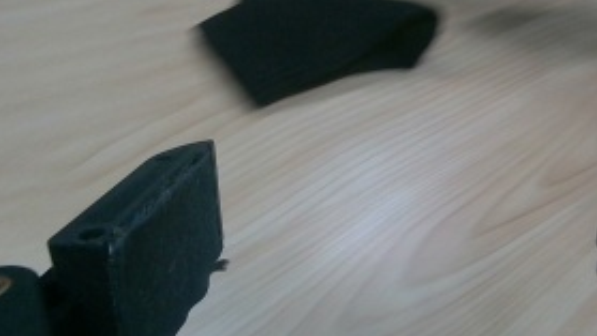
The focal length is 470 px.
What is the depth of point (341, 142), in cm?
22.1
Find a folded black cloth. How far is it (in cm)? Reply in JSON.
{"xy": [315, 33], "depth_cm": 25.3}
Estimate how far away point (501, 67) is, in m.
0.288
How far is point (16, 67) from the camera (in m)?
0.228
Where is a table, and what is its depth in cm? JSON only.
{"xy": [75, 24], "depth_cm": 26.0}
